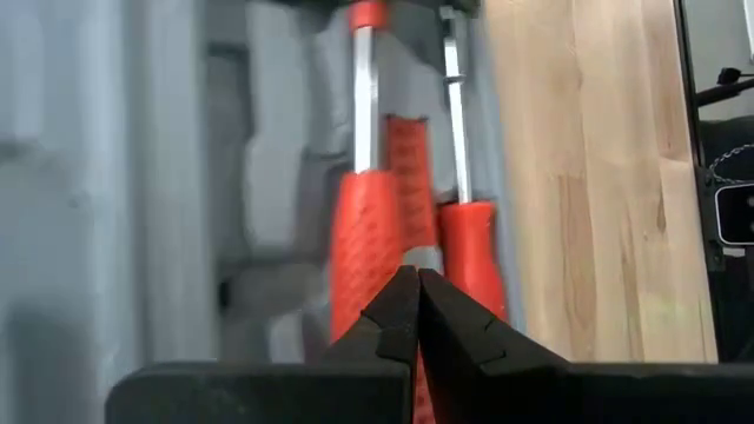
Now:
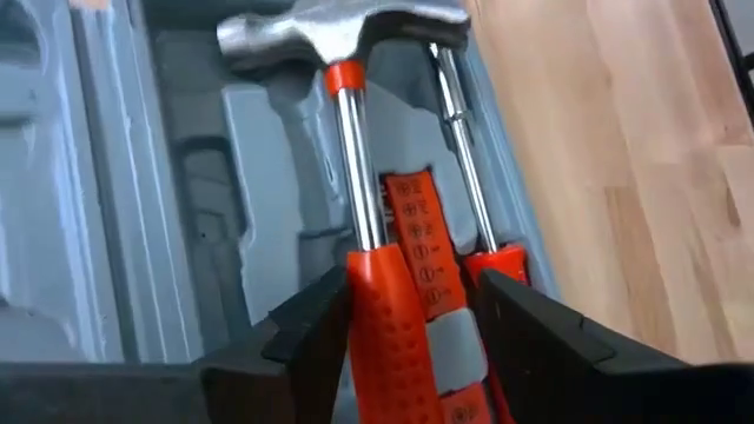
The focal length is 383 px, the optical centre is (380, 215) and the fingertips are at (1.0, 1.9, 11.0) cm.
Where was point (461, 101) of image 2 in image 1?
[464, 65]
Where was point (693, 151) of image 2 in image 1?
[639, 159]
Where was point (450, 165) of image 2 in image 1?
[441, 122]
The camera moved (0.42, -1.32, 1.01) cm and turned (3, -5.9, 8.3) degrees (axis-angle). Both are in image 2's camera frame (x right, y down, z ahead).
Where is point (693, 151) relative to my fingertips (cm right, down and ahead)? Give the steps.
Match in image 1: (639, 159)
Lens distortion: small
With the camera's turn undone = (639, 159) rotated by (-3, 5.9, -8.3) degrees = (688, 133)
Disparity in y = 133 - 151 = -18 px
Pixels from centre = 133 - 215 = -82 px
Depth = (focal length · move down - pixels from centre · move ahead) / disparity = (383 · (-1.32) - (-82) · 1.01) / (-18) = (-505.56 - (-82.82)) / (-18) = -422.74 / (-18) = 23.5 cm
Right of the camera ≈ 19.5 cm
Down from the camera ≈ -4.0 cm
Offset = (right, down, depth) - fingertips = (19.5, -4.0, 23.5) - (1.0, 1.9, 11.0) = (18.5, -5.9, 12.5) cm
Is that point where the fingertips would close? no
